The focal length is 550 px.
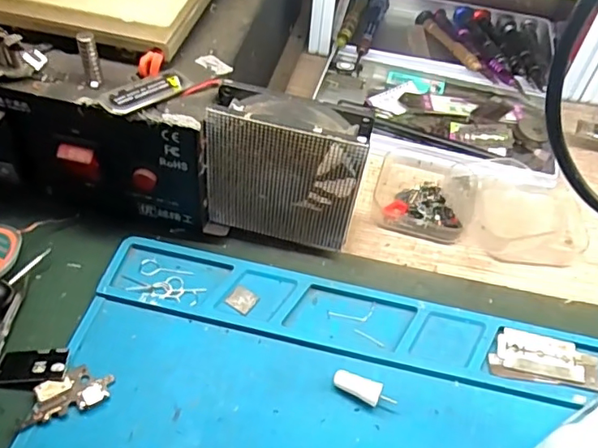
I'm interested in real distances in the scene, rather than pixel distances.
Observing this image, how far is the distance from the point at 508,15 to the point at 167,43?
0.350 meters

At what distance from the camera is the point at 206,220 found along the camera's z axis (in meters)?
0.315

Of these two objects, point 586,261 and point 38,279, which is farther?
point 586,261

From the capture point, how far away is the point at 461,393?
27.1 centimetres

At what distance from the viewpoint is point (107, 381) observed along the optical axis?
0.259 metres

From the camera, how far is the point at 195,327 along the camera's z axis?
28.3cm

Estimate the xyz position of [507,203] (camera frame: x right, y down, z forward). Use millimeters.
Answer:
(134, -13, 352)

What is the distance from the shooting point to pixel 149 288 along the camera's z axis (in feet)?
0.964

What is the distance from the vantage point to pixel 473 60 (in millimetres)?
421

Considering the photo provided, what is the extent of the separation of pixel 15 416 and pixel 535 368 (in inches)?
9.89

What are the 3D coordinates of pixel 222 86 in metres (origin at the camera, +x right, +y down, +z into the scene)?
(-0.038, -0.069, 0.275)

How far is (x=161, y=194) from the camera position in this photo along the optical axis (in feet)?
0.960

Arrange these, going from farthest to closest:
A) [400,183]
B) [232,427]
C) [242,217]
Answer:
[400,183] → [242,217] → [232,427]

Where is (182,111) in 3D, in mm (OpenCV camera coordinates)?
(-55, -54, 262)

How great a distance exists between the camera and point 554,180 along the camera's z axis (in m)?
0.363

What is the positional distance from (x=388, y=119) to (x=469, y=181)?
0.083m

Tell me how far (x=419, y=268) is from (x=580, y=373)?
9.9 cm

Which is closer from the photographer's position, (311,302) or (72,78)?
(72,78)

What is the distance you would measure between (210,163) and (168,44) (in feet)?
0.202

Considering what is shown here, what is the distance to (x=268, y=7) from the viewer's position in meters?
0.348

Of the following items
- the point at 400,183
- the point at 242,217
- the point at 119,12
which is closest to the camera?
the point at 119,12

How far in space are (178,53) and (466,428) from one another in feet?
0.772

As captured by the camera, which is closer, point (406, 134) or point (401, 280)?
point (401, 280)
